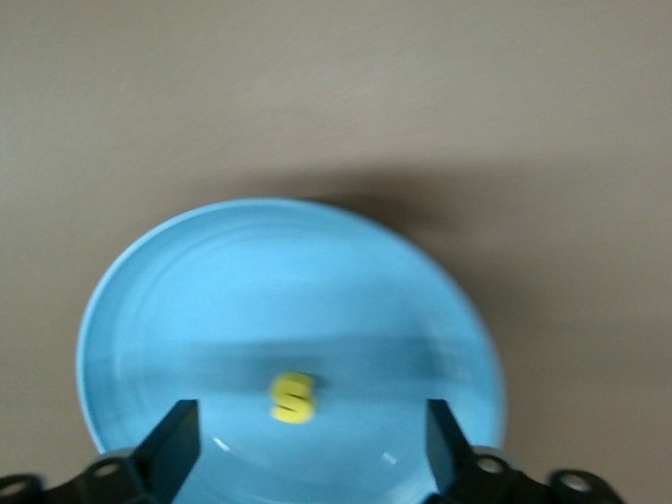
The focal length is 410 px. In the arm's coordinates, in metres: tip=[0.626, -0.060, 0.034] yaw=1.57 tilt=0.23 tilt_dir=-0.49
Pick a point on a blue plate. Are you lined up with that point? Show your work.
Blue plate: at (244, 293)
Where the gripper would land: (326, 362)
Error right in the picture ~ -0.039 m
Error up in the picture ~ 0.035 m
Picture right, in the arm's axes = (cos(yaw), sin(yaw)) = (cos(1.57), sin(1.57)) = (0.001, 1.000)
Picture up, in the arm's axes = (-sin(yaw), cos(yaw)) = (-1.000, 0.001)
Move = error right * picture right + error up * picture up = -0.039 * (0.001, 1.000) + 0.035 * (-1.000, 0.001) = (-0.035, -0.039) m
New position = tip + move = (0.626, -0.060) + (-0.035, -0.039) = (0.591, -0.099) m
Length of the move = sqrt((-0.035)**2 + (-0.039)**2) = 0.052 m
Lined up (within 0.02 m)? 0.052 >= 0.02, so no
